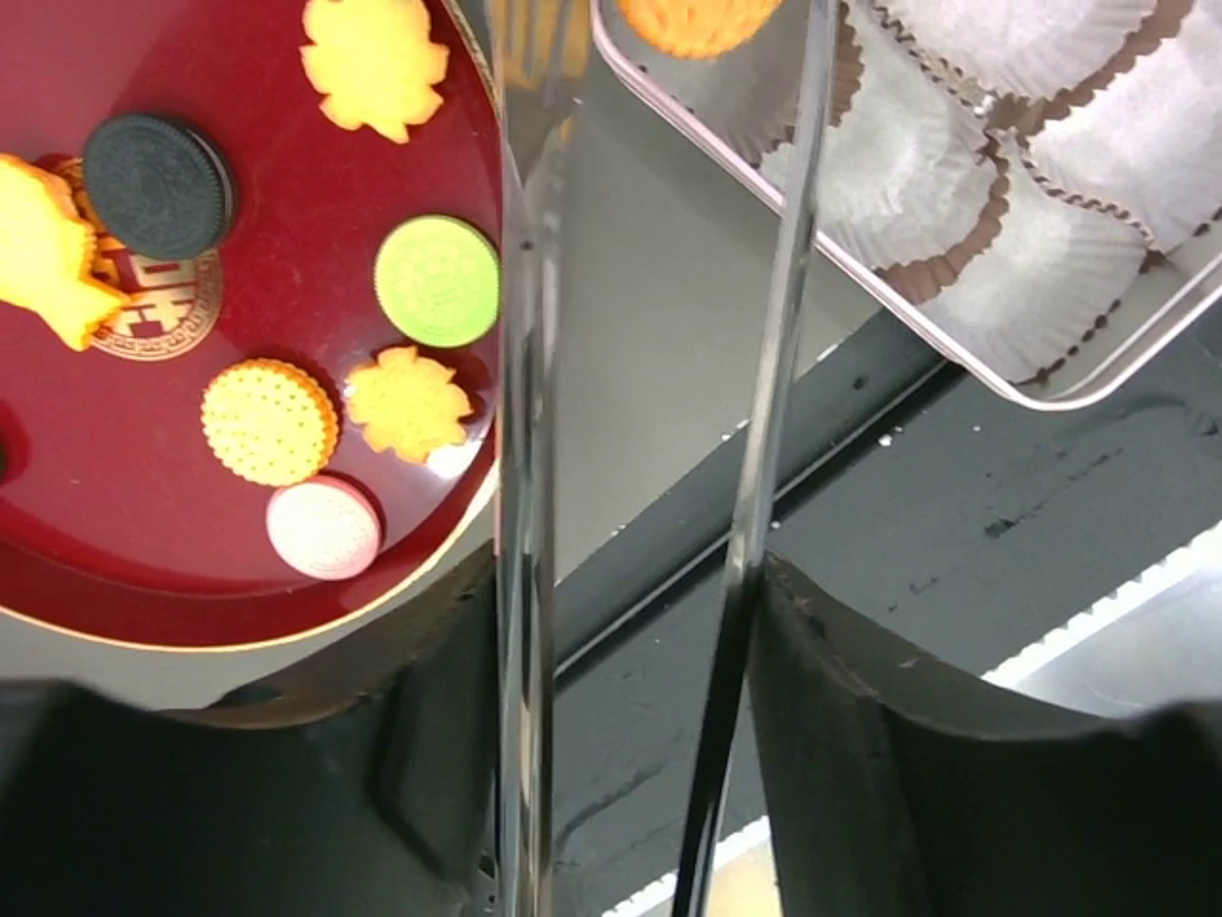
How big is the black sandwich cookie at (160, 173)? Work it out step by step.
Physical span ≈ 4.4 cm
Endpoints: (145, 254), (171, 121)
Span in pixels = sqrt((171 - 145)^2 + (254 - 121)^2) = 136 px
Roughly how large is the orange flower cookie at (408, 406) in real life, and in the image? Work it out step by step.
Physical span ≈ 3.8 cm
Endpoints: (380, 353), (431, 449)
Span in pixels = sqrt((431 - 380)^2 + (449 - 353)^2) = 109 px
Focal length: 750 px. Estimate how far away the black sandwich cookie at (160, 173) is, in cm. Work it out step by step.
Distance = focal length * physical span / span in pixels = 750 * 4.4 / 136 = 24.3 cm
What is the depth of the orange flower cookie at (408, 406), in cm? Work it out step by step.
Distance = focal length * physical span / span in pixels = 750 * 3.8 / 109 = 26.1 cm
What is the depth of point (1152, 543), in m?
0.288
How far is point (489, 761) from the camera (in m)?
0.127
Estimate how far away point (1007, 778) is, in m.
0.047
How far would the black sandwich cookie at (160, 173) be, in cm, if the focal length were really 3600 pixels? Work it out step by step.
Distance = focal length * physical span / span in pixels = 3600 * 4.4 / 136 = 116.5 cm
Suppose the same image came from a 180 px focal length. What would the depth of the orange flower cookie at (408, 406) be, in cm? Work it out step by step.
Distance = focal length * physical span / span in pixels = 180 * 3.8 / 109 = 6.3 cm
